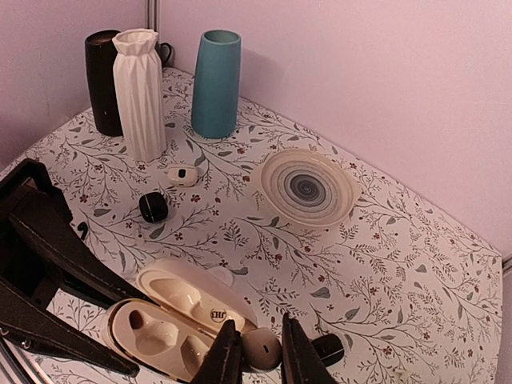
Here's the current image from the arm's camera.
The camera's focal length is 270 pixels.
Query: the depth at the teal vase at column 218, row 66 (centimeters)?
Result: Close to 43.3 cm.
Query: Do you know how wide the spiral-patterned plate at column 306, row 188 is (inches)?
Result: I'd estimate 7.2 in.
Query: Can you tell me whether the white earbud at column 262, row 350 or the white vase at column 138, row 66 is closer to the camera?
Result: The closer one is the white earbud.
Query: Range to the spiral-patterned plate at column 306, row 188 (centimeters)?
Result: That's 51.2 cm.
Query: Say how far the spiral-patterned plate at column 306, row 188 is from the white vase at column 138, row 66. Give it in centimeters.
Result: Looks like 36.3 cm.
